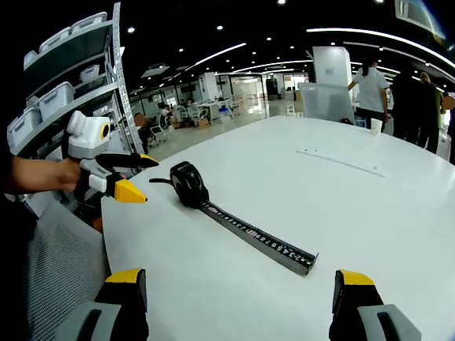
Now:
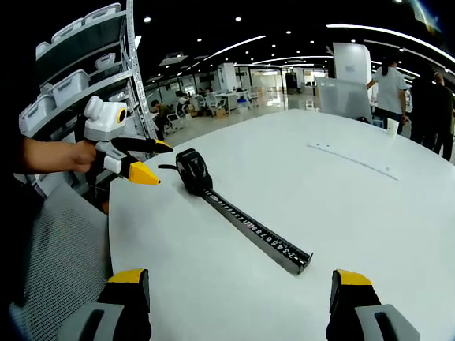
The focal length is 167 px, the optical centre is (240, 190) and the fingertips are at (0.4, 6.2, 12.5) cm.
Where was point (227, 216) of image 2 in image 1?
[228, 226]
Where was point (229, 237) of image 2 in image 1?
[229, 246]
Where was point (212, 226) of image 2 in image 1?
[211, 237]
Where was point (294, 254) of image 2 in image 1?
[300, 256]
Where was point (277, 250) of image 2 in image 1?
[283, 254]
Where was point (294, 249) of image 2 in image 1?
[299, 252]
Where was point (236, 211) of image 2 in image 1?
[237, 221]
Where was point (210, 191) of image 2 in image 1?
[207, 203]
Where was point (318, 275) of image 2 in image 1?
[321, 275]
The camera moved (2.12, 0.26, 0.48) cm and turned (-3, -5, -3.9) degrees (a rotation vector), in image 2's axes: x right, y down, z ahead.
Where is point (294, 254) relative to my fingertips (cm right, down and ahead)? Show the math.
Match in image 1: (300, 256)
Lens distortion: too large to triangulate
Depth ≈ 18.3 cm
Right of the camera ≈ 6.5 cm
Down from the camera ≈ 7.7 cm
From the fingertips = (right, down, depth) − fingertips = (6.5, 7.7, 18.3) − (0.4, 6.2, 12.5) = (6.1, 1.5, 5.8) cm
Would closing now pinch that exact spot? no
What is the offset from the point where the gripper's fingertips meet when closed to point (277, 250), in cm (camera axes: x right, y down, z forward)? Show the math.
Match in image 1: (283, 254)
Lens distortion: small
Without the rotation = (283, 254) rotated by (3, 5, 3.9) degrees = (294, 249)
Parallax in x = 294 − 277 = 17 px
Pixels from centre = 294 − 240 = 54 px
Depth = (focal length × move right − pixels from centre × move ahead) / parallax = (167 × 2.12 − 54 × 0.48) / 17 = (354.04 − 25.92) / 17 = 328.12 / 17 = 19.3 cm
Right of the camera ≈ 4.5 cm
Down from the camera ≈ 7.5 cm
From the fingertips = (right, down, depth) − fingertips = (4.5, 7.5, 19.3) − (0.4, 6.2, 12.5) = (4.1, 1.3, 6.8) cm
Would closing now pinch that exact spot? no
